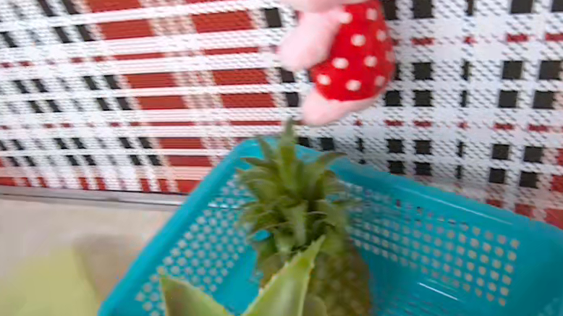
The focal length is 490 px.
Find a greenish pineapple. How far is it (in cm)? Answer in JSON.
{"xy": [298, 210], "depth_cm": 36.0}
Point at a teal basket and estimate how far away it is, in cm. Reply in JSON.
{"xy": [477, 273], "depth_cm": 46.0}
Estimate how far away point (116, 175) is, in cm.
74.2
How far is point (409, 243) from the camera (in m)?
0.492
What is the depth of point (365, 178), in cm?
48.6
